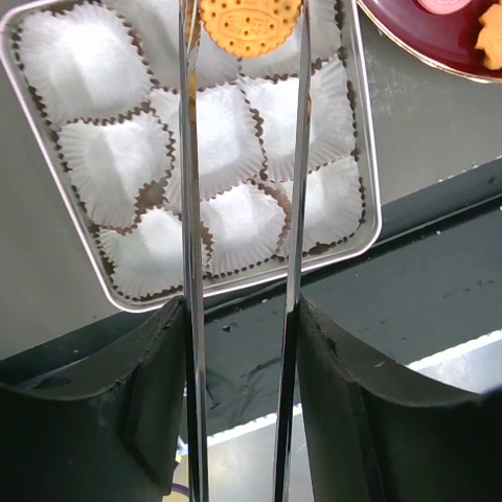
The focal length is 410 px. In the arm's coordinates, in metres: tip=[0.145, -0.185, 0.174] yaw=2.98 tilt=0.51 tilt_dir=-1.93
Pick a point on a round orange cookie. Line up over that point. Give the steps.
Round orange cookie: pixel (250, 22)
Where the gripper would land: (222, 207)
Gap right in the picture: about 0.009 m
Gap up in the picture: about 0.097 m
Picture right, in the arm's axes = (cos(yaw), sin(yaw)) = (cos(2.98), sin(2.98)) = (-0.987, 0.161)
Picture up, in the arm's axes = (-sin(yaw), cos(yaw)) = (-0.161, -0.987)
Move = gap right * picture right + gap up * picture up = 0.009 * (-0.987, 0.161) + 0.097 * (-0.161, -0.987) = (-0.025, -0.094) m
New position = tip + move = (0.145, -0.185) + (-0.025, -0.094) = (0.120, -0.279) m
Length of the move = sqrt((-0.025)^2 + (-0.094)^2) = 0.097 m
Lined up already (within 0.02 m)? 0.097 >= 0.02, so no
